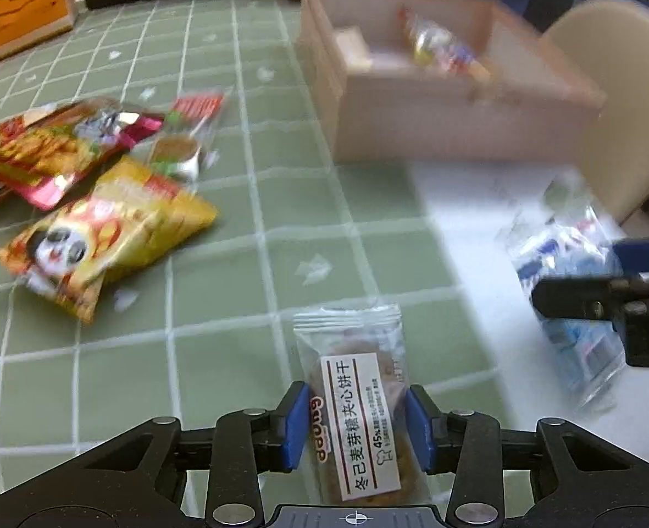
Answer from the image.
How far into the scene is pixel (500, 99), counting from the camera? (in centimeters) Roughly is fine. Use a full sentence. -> Pixel (500, 99) lies at roughly 23 cm from the camera.
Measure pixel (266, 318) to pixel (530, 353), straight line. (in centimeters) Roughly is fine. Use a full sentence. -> Pixel (266, 318) and pixel (530, 353) sit about 13 cm from each other.
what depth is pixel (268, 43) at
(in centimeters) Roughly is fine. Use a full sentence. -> The camera sees pixel (268, 43) at a depth of 35 cm.
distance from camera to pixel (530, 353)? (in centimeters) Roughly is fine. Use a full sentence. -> Pixel (530, 353) lies at roughly 19 cm from the camera.
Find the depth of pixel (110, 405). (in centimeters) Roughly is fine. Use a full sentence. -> The camera is separated from pixel (110, 405) by 16 cm.
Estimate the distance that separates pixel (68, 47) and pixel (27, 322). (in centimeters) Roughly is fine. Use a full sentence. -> In the real scene, pixel (68, 47) and pixel (27, 322) are separated by 36 cm, point to point.
